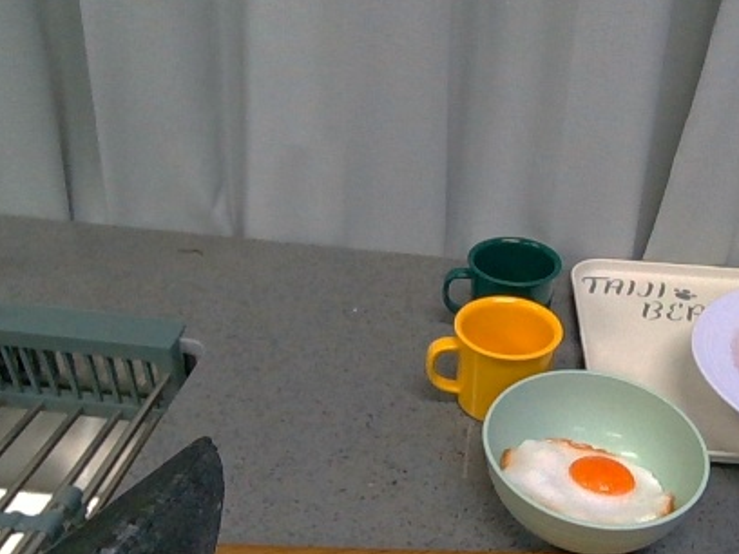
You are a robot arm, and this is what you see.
In this photo, of the spot at (256,399) and the spot at (506,533), the one closer to the camera is the spot at (506,533).
From the viewpoint of this photo, the spot at (307,151) is 27.8 inches away.
The camera sees the spot at (489,57) at a depth of 25.0 inches.
From the viewpoint of this photo, the spot at (120,334) is 24.2 inches away.
The z-distance from the camera to the spot at (330,408) is 20.8 inches.
The camera sees the spot at (665,487) at a depth of 16.4 inches.
The direct distance between the spot at (665,487) and the spot at (330,408) works out to 9.4 inches.
